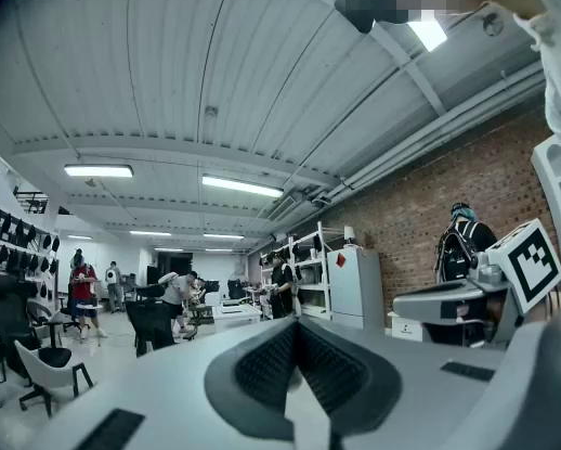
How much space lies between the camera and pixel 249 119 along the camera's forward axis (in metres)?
1.70

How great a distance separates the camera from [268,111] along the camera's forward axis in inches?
63.23

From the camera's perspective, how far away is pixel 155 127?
1.56m

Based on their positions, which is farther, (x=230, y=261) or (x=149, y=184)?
(x=230, y=261)

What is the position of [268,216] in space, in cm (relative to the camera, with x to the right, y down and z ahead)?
(-32.3, -22.6, 419.3)

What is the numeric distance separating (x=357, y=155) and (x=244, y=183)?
1.75 metres

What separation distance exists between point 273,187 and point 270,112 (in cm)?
108.8

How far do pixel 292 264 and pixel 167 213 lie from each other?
342.3 cm

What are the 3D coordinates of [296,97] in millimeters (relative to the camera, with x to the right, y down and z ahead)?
(143, -1316, 1442)

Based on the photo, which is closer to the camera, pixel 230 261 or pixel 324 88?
pixel 324 88

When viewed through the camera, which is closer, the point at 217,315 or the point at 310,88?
the point at 310,88

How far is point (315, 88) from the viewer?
1.34 metres

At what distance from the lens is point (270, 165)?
2.28 metres

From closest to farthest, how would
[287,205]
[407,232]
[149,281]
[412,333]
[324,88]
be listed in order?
[412,333], [324,88], [407,232], [287,205], [149,281]

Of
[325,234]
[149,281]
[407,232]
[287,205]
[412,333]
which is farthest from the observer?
[149,281]

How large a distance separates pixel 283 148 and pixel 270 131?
0.33m

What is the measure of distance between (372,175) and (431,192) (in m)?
0.80

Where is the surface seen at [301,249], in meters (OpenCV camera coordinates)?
(0.460, 0.545, 3.498)

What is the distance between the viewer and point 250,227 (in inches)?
200.42

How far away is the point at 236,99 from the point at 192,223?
13.768 ft

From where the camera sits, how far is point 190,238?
15.713ft

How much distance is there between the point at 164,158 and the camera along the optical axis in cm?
210.9

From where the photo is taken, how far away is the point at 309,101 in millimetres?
1486
